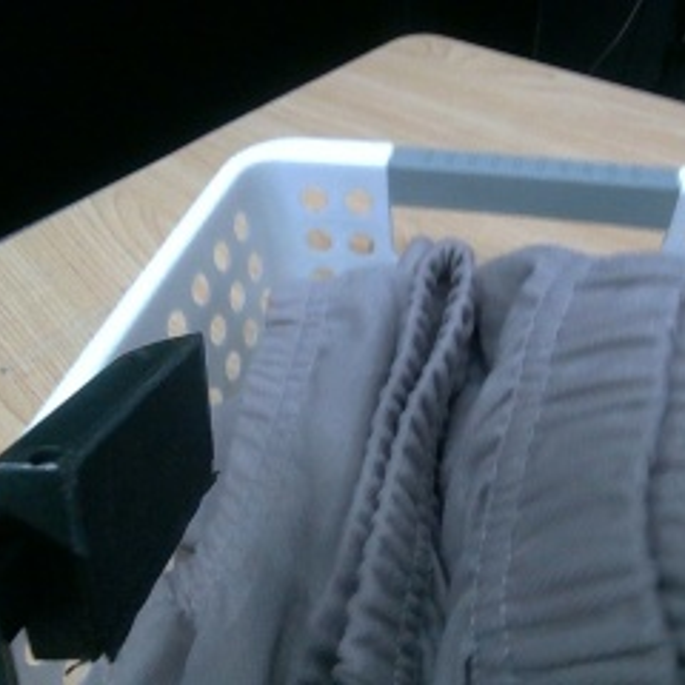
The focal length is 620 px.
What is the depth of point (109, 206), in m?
0.30
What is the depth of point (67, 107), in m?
1.01
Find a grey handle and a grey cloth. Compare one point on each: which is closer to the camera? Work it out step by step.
Grey handle: pixel (557, 189), depth ≈ 17.0 cm
Grey cloth: pixel (446, 363), depth ≈ 10.3 cm
Comparison: 10.3 < 17.0
Answer: grey cloth
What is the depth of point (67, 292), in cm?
26.0
